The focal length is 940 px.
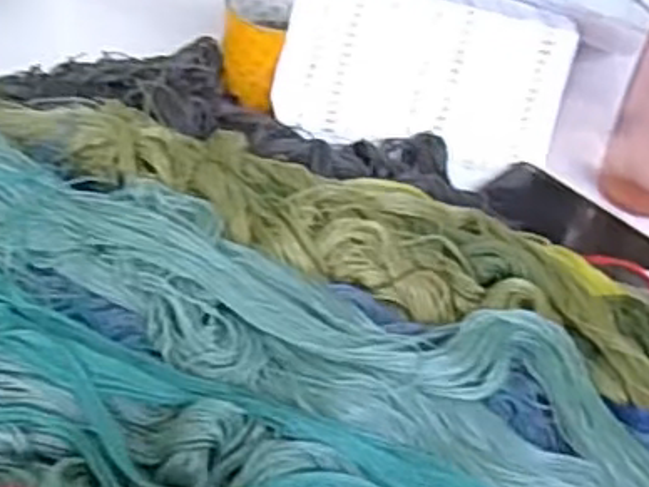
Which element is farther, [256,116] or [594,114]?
[594,114]

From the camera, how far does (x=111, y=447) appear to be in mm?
402

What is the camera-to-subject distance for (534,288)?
0.498 m

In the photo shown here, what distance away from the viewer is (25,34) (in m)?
0.764

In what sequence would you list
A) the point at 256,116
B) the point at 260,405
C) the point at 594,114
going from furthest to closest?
the point at 594,114
the point at 256,116
the point at 260,405

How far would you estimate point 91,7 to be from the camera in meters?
0.803

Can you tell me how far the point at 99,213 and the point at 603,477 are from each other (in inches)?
10.44

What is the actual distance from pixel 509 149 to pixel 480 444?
317mm

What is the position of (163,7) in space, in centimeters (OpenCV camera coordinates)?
(-14.4, -21.0, 82.1)

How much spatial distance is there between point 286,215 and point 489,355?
0.409 ft

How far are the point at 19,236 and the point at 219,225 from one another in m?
0.098

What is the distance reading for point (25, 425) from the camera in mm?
406

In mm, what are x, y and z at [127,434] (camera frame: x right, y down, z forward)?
(-85, 82, 411)

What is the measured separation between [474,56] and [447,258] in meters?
0.224

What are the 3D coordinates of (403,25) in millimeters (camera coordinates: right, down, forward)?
(57, -157, 671)

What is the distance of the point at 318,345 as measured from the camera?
0.444 metres

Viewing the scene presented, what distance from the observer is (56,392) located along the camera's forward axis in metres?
0.415

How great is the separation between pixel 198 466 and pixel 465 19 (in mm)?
408

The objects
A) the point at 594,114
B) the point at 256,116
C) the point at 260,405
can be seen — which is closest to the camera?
the point at 260,405

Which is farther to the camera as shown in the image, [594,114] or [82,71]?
[594,114]

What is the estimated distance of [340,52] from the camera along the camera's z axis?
26.32 inches

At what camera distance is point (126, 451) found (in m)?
0.405
